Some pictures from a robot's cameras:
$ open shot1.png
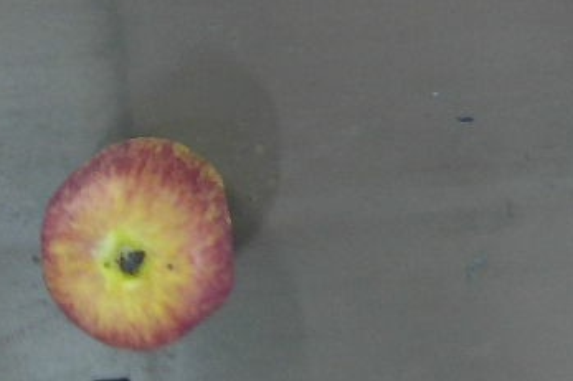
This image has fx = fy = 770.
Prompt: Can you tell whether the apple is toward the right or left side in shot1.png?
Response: Left.

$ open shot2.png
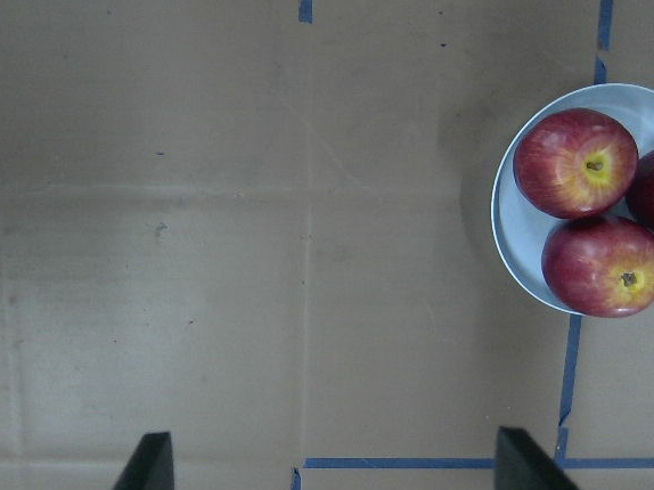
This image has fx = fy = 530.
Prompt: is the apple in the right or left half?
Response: Right.

